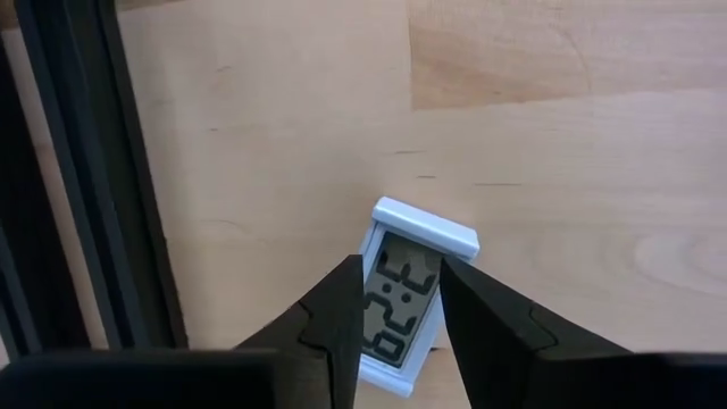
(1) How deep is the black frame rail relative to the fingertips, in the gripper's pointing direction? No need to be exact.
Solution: Approximately 3 cm.
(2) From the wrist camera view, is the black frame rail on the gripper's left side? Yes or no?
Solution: Yes.
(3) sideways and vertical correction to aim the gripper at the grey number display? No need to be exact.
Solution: 0 cm right and 1 cm down.
